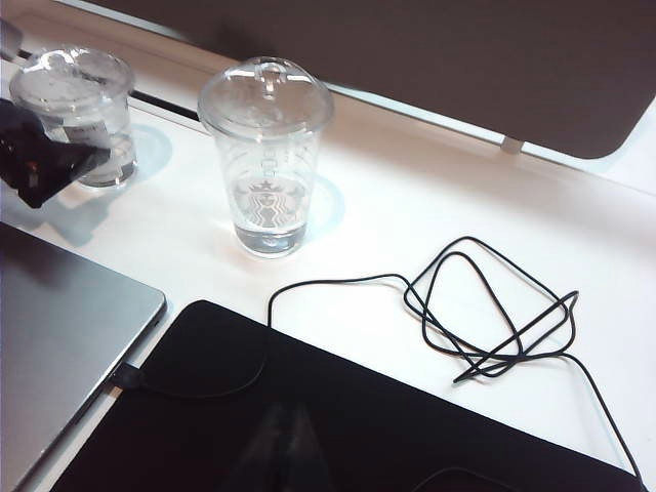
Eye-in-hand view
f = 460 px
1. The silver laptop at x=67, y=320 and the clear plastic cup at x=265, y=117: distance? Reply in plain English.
The silver laptop at x=67, y=320 and the clear plastic cup at x=265, y=117 sit about 20.8 centimeters from each other.
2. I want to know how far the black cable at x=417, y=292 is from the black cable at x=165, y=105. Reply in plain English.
Measured in 3D, the distance from the black cable at x=417, y=292 to the black cable at x=165, y=105 is 37.4 centimeters.
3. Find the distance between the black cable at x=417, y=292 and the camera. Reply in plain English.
Relative to the camera, the black cable at x=417, y=292 sits at a depth of 41.1 centimeters.
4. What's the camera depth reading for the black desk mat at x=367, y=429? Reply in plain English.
Looking through the camera, the black desk mat at x=367, y=429 is about 32.7 centimeters away.
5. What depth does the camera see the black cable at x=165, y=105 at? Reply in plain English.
Along the camera's viewing axis, the black cable at x=165, y=105 is 55.7 centimeters out.
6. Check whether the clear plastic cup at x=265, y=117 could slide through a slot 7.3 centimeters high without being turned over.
nope
